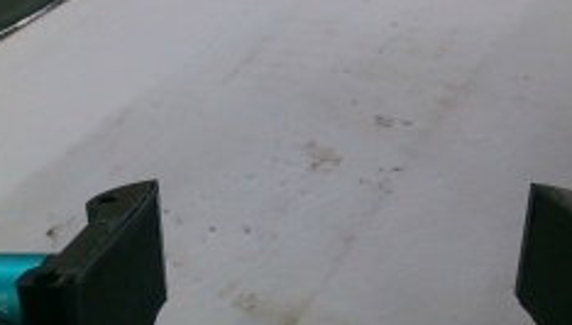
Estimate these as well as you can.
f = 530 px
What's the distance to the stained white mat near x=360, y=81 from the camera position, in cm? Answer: Around 25.9 cm
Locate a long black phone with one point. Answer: Not in the image
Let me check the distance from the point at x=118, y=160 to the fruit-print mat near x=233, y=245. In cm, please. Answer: Not in this picture
